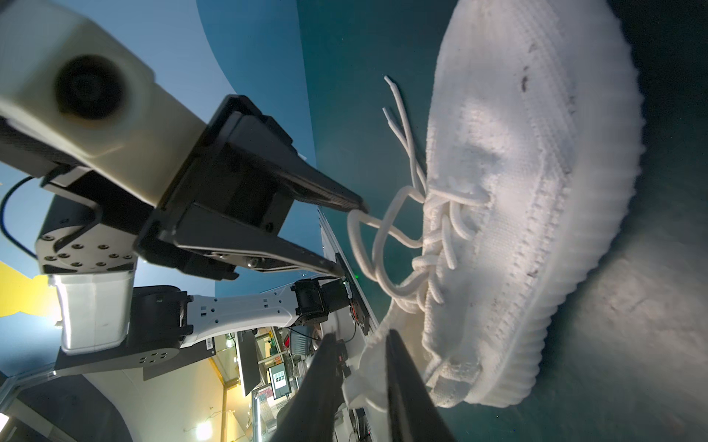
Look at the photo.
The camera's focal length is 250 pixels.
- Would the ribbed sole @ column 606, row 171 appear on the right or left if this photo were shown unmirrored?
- Right.
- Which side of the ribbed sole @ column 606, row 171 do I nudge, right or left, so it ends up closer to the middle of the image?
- Right.
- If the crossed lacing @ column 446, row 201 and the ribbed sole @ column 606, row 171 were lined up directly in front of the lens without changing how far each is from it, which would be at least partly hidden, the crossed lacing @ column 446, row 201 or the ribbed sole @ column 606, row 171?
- The crossed lacing.
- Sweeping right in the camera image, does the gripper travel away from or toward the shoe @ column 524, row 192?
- Toward.
